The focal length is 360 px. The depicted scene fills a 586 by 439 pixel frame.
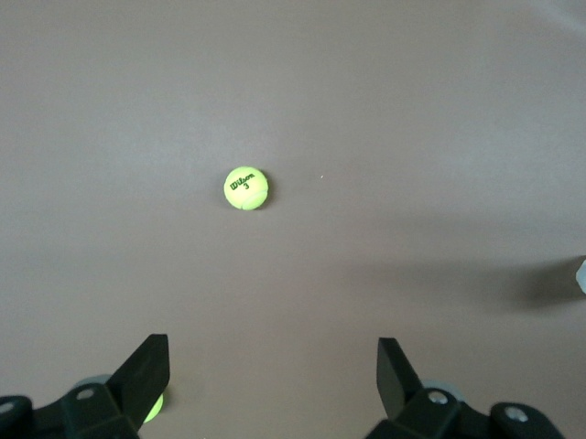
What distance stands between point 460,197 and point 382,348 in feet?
1.663

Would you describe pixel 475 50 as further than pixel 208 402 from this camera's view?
No

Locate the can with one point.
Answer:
(582, 274)

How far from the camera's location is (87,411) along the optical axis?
96mm

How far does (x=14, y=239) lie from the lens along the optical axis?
633 millimetres

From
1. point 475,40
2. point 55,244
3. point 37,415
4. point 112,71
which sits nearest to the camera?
point 37,415

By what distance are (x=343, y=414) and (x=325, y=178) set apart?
1.393ft

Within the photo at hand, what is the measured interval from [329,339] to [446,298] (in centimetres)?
21.3

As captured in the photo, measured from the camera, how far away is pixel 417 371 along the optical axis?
0.621 m

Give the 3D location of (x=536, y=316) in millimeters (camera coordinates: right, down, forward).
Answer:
(409, 159, 599)

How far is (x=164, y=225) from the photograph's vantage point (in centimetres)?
61.6

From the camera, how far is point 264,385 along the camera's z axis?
25.16 inches

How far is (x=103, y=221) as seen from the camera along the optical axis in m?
0.621

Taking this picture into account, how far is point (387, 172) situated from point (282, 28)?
288 mm

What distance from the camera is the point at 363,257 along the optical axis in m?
0.603

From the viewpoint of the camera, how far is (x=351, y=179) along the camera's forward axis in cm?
59.0

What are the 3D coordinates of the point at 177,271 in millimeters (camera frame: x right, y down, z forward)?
(-209, 84, 624)
